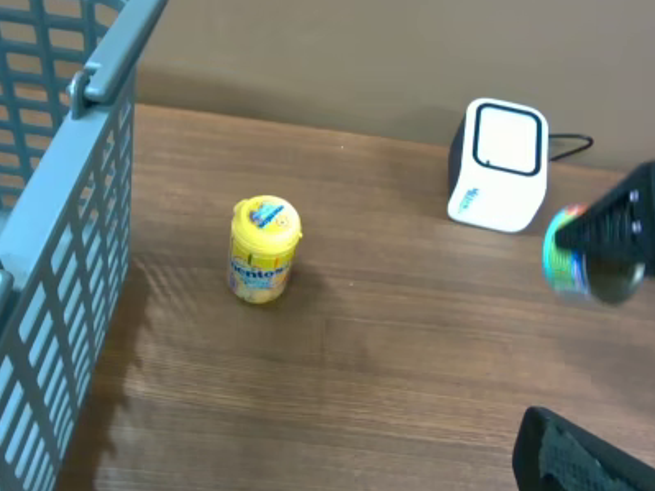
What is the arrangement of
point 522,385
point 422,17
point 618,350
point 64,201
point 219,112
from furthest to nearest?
point 219,112, point 422,17, point 618,350, point 522,385, point 64,201

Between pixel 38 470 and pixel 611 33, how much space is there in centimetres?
66.4

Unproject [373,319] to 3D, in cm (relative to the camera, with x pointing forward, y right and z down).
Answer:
(50.3, 4.0, 6.8)

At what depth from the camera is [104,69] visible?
0.690 ft

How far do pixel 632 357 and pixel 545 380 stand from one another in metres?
0.099

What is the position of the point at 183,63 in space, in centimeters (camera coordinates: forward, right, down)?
(62.0, -17.3, -21.8)

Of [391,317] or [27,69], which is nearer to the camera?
[27,69]

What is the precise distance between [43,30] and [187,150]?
0.897ft

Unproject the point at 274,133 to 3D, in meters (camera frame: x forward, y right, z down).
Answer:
(0.650, -0.066, -0.136)

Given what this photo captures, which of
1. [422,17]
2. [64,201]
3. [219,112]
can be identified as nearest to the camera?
[64,201]

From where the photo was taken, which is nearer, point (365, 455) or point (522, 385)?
point (365, 455)

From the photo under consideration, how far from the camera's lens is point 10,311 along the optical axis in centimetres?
14.2

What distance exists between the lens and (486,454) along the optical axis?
0.441 m

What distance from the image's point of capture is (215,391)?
1.391 feet

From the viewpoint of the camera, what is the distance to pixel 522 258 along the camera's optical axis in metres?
0.593

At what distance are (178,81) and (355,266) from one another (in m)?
0.323

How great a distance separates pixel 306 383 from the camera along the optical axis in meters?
0.446

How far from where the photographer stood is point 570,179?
69.6 cm

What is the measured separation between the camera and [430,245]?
578 millimetres

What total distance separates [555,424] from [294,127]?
1.998 ft

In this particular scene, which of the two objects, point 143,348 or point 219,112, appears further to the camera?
point 219,112

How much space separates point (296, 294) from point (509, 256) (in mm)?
237

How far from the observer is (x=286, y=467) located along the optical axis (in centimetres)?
39.9
